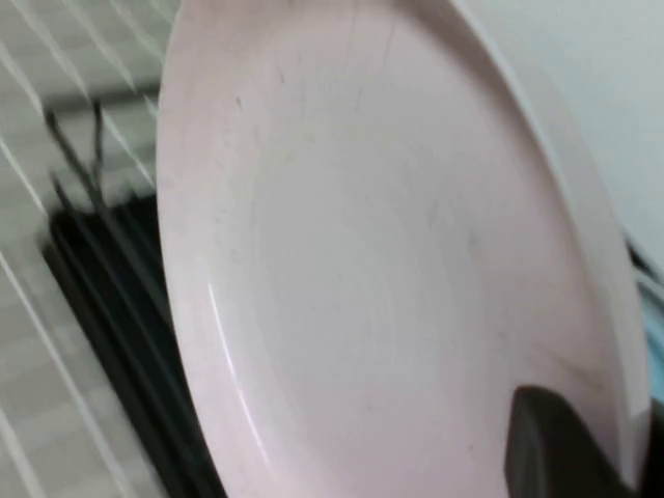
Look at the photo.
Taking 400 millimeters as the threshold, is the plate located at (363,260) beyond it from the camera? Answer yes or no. no
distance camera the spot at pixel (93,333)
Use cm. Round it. Estimated at 38 centimeters.
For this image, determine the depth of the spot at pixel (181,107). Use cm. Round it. Looks like 21 centimeters.
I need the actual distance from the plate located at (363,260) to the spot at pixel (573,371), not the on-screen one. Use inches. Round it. ~3 inches
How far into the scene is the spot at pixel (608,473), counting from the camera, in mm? The depth is 87 millimeters.
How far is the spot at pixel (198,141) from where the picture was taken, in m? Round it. Its depth is about 0.22 meters.
